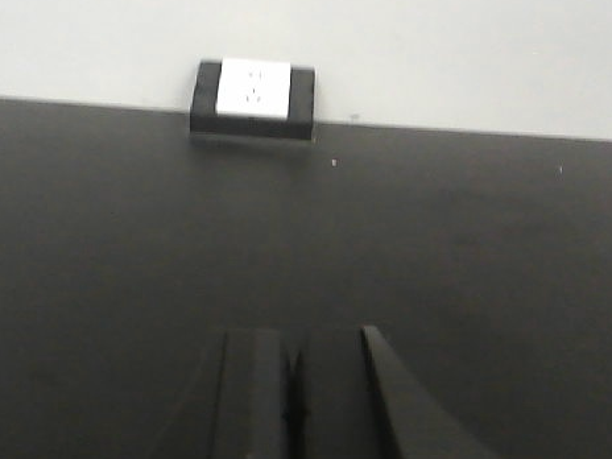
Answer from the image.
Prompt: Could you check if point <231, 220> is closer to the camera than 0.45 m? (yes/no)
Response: No.

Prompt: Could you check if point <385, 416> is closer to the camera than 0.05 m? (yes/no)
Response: No.

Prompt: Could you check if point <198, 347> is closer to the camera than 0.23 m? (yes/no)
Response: No.

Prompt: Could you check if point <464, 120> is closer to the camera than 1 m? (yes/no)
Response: Yes.

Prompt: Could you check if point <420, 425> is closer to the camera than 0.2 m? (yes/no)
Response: Yes.

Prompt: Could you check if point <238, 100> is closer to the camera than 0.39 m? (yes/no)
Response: No.

